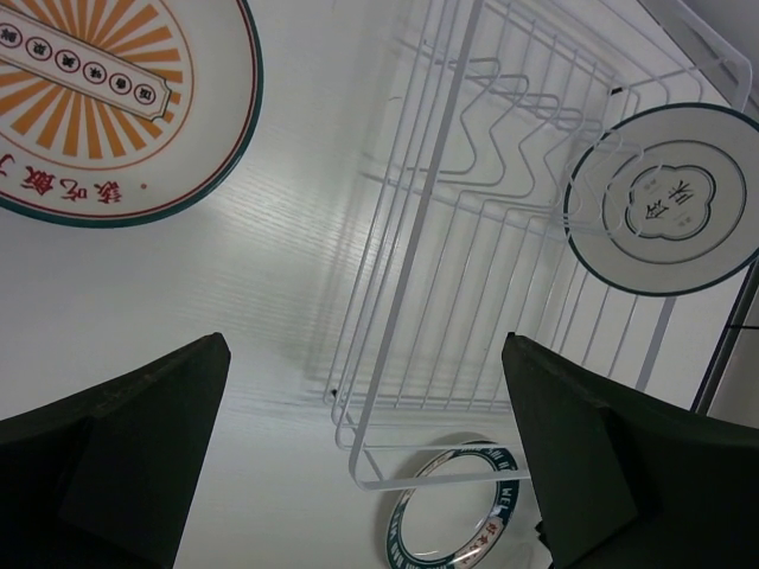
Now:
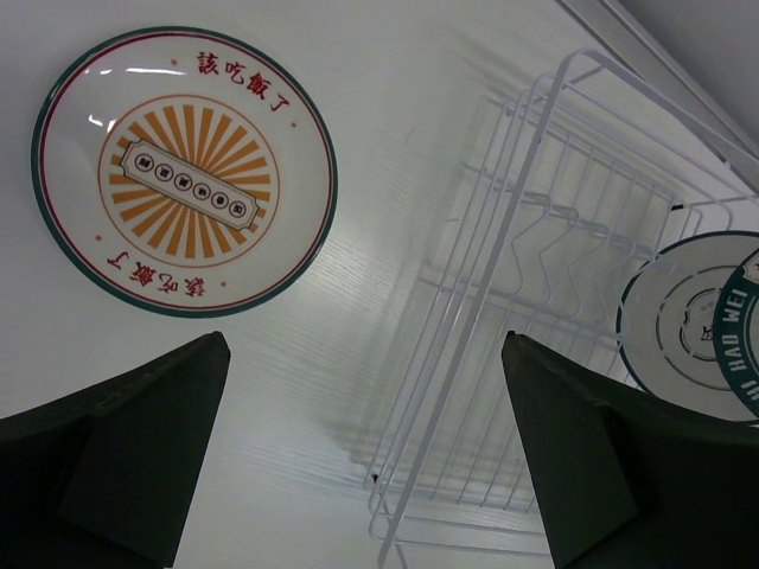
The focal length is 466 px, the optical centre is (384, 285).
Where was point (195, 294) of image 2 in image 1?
[110, 201]
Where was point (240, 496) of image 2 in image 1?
hidden
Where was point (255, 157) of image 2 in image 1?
[155, 26]
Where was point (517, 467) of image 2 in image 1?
[477, 367]
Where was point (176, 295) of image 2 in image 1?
[86, 203]
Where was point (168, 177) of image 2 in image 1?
[46, 55]
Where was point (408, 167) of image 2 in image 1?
[339, 44]
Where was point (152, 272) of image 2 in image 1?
[50, 177]
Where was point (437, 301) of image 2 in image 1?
[383, 197]
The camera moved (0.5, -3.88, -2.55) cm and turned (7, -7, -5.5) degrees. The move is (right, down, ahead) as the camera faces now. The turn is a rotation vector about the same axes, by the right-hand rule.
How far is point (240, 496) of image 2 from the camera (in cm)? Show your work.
Match in image 1: hidden, so can't triangulate
Depth by eye: about 39.6 cm
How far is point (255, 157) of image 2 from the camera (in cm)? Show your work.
Match in image 1: (155, 26)
Lens distortion: small
Without the rotation = (155, 26) rotated by (-7, 7, 5.5) degrees = (253, 90)
Shift in y = 90 - 157 = -67 px
Pixels from centre = 90 - 285 = -195 px
Depth = (focal length * move down - pixels from centre * move ahead) / shift = (466 * (-3.88) - (-195) * (-2.55)) / (-67) = (-1808.08 - 497.25) / (-67) = -2305.33 / (-67) = 34.4 cm
